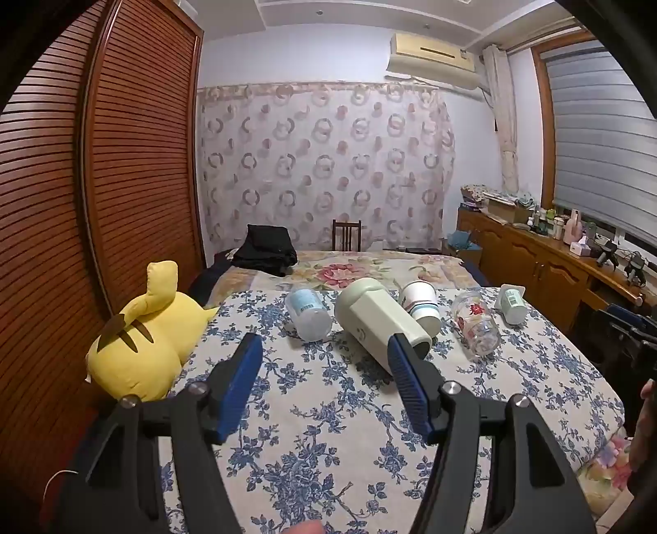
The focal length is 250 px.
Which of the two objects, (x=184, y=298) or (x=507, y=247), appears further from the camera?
(x=507, y=247)

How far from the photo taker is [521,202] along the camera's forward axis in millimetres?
1388

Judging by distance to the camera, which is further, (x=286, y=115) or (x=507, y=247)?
(x=286, y=115)

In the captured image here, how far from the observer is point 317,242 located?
7.314 ft

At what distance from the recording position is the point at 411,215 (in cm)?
213.0

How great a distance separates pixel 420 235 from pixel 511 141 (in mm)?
1276

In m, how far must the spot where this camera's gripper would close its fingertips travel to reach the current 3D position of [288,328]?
0.29

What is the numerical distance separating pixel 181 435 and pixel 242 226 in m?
2.25

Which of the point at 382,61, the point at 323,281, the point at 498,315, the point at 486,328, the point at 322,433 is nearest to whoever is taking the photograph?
the point at 322,433

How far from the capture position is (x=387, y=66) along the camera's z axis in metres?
1.62

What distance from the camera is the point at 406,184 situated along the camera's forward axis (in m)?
2.03

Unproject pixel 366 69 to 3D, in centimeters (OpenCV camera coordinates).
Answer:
(34.7, -176.6, 163.8)

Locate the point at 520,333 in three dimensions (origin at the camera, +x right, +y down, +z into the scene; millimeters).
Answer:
(362, 112, 357)

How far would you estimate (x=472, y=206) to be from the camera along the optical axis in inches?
76.46

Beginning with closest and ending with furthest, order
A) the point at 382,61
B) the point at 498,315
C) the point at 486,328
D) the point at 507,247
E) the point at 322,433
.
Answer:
the point at 322,433 < the point at 486,328 < the point at 498,315 < the point at 507,247 < the point at 382,61

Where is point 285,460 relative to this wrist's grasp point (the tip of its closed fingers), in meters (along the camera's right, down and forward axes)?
(-0.039, 0.146, 0.061)

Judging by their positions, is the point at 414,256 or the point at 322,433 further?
the point at 414,256

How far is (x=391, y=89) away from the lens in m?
1.71

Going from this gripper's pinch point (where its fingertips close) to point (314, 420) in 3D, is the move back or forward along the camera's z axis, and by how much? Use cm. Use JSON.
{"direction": "forward", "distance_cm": 11.0}

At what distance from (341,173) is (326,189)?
0.633 feet

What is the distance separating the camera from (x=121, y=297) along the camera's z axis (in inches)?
24.36

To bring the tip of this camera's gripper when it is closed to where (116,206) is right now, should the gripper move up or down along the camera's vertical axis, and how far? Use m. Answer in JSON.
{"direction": "up", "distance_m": 0.250}

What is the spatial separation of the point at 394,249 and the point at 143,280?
6.574ft

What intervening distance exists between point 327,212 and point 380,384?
196.2 cm

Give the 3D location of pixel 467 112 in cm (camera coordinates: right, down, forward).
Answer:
(134.1, -152.8, 176.6)

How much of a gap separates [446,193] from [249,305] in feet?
7.24

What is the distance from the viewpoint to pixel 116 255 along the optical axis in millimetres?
597
